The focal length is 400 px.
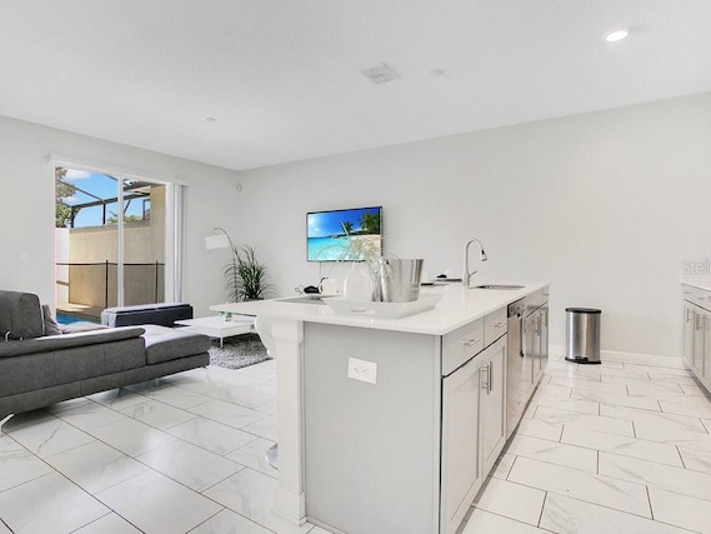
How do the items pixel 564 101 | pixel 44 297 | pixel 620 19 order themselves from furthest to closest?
1. pixel 44 297
2. pixel 564 101
3. pixel 620 19

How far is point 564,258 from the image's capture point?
14.7 ft

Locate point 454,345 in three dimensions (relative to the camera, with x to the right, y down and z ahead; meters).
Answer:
(0.38, 0.30, 1.54)

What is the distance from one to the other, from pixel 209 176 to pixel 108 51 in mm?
3754

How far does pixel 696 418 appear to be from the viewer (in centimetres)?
281

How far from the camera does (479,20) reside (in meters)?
2.66

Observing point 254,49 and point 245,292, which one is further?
point 245,292

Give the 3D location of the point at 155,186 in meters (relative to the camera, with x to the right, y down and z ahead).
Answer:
(-3.06, -1.22, 6.19)

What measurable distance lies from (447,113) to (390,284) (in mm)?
3294

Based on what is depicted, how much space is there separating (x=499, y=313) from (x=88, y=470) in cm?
239

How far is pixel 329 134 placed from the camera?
5.14 m

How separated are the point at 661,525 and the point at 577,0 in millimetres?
2818

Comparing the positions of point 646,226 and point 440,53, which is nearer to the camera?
point 440,53

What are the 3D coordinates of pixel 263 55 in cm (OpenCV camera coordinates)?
(-72, -164, 315)

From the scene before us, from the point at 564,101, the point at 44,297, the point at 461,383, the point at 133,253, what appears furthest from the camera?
the point at 133,253

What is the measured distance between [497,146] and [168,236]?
4.91 m

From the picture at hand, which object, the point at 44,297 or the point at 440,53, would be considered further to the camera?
the point at 44,297

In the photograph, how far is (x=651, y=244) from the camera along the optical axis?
4.08 meters

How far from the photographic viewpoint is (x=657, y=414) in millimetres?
2892

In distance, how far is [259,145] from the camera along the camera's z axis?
5.64 metres

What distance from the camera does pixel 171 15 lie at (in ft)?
8.64

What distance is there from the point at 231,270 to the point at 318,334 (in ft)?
18.9

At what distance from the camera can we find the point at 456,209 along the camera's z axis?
16.8 feet
